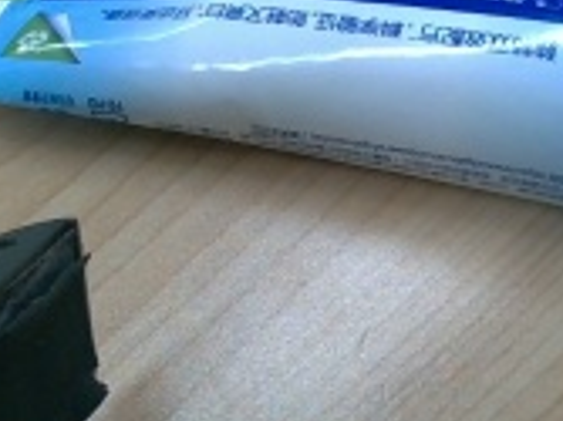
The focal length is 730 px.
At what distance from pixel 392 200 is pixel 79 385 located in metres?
0.069

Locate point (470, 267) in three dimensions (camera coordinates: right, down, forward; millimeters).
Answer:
(34, 10, 130)

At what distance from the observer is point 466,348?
0.402ft

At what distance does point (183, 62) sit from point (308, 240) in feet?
0.124

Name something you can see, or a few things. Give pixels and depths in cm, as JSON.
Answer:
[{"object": "toothpaste tube", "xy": [500, 102], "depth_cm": 11.7}]

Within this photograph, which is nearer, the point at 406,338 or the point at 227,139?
the point at 406,338

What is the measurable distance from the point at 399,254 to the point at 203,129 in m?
0.042

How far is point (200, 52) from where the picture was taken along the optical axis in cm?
12.8

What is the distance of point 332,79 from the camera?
12.3 centimetres

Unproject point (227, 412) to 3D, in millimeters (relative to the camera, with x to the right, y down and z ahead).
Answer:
(-9, 33, 118)

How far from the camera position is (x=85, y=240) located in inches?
5.28

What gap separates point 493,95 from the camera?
4.60 inches

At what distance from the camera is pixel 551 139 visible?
117mm

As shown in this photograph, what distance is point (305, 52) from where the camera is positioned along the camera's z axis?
0.406ft

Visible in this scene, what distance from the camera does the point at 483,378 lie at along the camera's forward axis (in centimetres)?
12.0

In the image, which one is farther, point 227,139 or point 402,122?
point 227,139
